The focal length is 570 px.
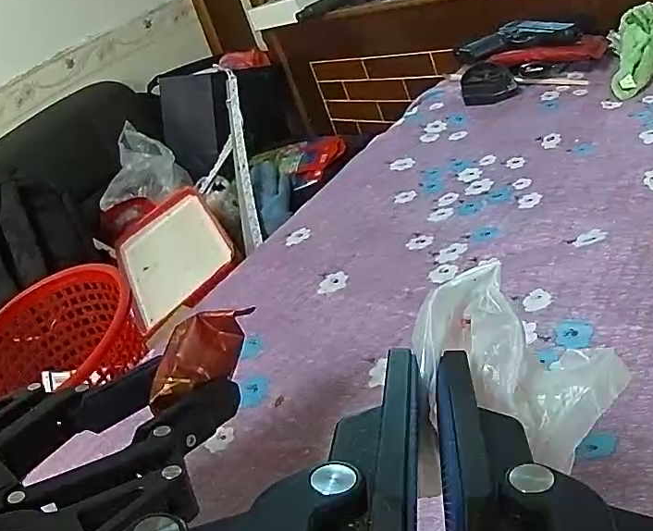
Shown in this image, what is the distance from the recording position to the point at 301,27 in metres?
1.275

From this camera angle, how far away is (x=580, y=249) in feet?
1.155

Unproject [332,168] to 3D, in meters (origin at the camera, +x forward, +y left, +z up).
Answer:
(1.186, -0.011, 0.203)

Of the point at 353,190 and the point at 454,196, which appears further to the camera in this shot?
the point at 353,190

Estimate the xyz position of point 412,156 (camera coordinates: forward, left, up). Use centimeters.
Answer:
(56.5, -8.6, 11.0)

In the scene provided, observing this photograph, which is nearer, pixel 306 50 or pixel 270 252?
pixel 270 252

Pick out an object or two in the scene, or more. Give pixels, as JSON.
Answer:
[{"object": "knotted clear plastic bag", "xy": [500, 357]}]

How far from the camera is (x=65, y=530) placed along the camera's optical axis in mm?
145

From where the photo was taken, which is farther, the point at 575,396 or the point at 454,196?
the point at 454,196

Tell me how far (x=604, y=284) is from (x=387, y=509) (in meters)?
0.292

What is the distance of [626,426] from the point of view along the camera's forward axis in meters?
0.237

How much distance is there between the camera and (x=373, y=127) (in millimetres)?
1296

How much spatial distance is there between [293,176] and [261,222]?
161mm

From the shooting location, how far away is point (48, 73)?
1426 millimetres

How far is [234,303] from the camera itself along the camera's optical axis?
0.453 m

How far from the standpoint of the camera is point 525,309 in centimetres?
33.1

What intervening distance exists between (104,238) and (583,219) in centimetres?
105.5

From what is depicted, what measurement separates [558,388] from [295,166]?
1.134 m
